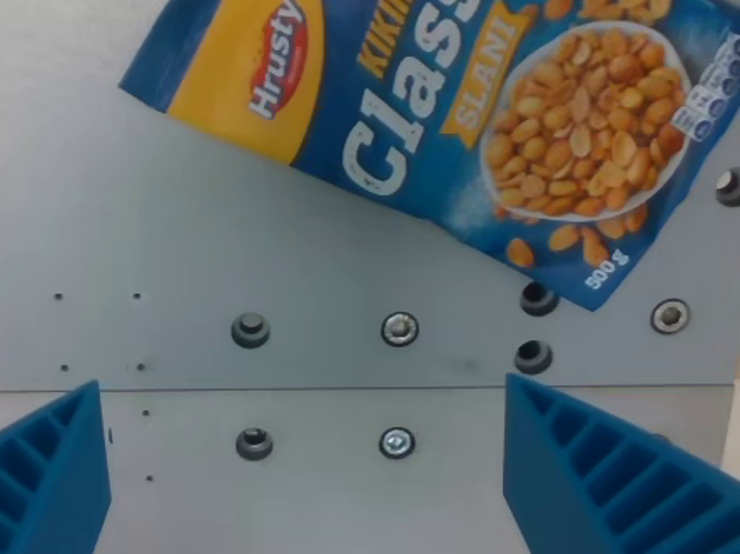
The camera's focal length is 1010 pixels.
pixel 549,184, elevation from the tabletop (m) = 0.026
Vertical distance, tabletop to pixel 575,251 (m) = 0.020
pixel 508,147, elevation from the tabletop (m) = 0.033
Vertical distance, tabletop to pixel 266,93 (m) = 0.033
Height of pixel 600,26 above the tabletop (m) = 0.036
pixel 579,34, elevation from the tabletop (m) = 0.036
